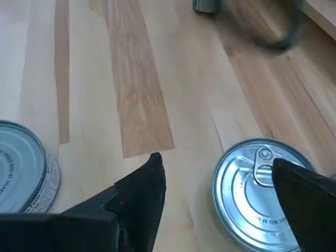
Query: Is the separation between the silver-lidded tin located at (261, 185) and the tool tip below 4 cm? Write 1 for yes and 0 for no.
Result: 0
